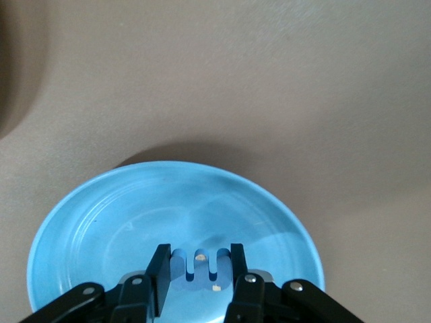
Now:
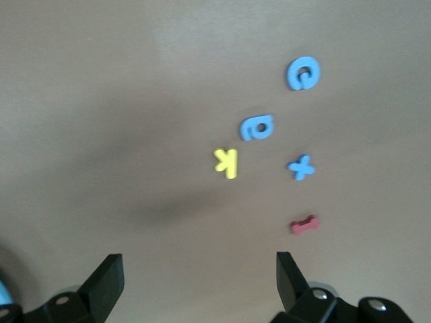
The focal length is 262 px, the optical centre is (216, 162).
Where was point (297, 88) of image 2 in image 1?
out of view
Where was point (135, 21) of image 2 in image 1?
out of view
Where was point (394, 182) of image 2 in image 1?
out of view
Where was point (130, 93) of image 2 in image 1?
out of view
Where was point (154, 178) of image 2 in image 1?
out of view
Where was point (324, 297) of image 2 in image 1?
on the gripper
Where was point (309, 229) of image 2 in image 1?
out of view
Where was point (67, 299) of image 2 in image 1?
on the gripper
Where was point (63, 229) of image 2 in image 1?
[383, 122]
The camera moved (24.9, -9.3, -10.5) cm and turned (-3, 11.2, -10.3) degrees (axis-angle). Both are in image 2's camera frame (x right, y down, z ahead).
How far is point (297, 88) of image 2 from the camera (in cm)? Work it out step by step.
Same point in image 1: out of view, so can't triangulate
Estimated depth: about 26.2 cm
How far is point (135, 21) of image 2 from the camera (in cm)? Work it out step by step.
Same point in image 1: out of view, so can't triangulate
Estimated depth: about 22.9 cm
